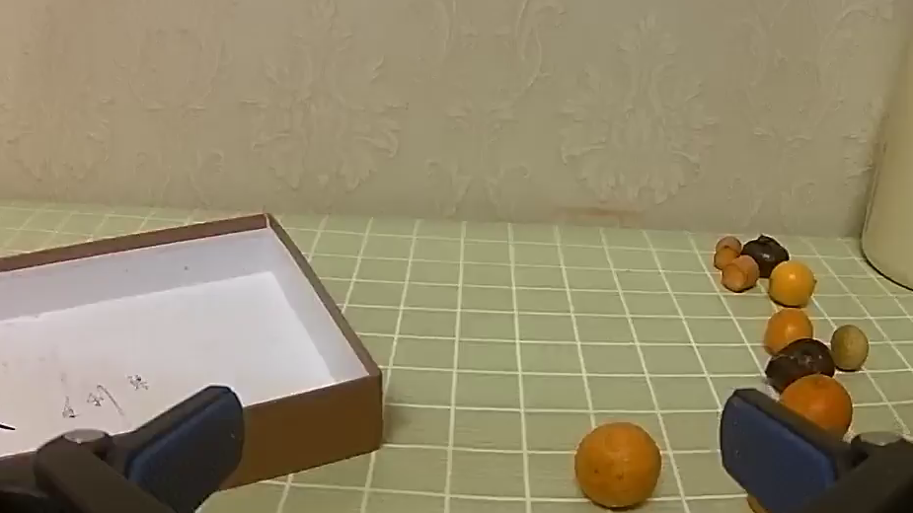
Does the orange near (618, 466) measure less than 70 mm from side to side? Yes or no?

yes

How far off is the open brown box near (60, 340) from whoever took this picture (mm)? No need to be exact. Answer in a sentence.

The open brown box near (60, 340) sits about 403 mm away.

